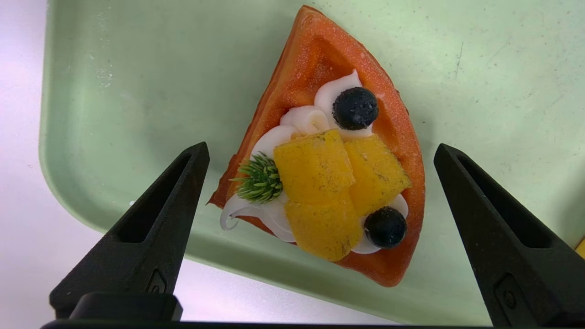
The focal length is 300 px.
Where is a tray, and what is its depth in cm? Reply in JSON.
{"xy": [159, 65], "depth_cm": 12.7}
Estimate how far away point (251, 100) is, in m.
0.131
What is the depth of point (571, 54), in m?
0.120
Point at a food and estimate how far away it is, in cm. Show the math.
Location: (327, 65)
Edge pixels: (301, 248), (384, 72)
Span in pixels = sqrt((384 - 301)^2 + (248 - 72)^2) = 195 px
Real span: about 6.2 cm
Depth = focal length * real span / span in pixels = 300 * 6.2 / 195 = 9.5 cm
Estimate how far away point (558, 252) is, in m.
0.070
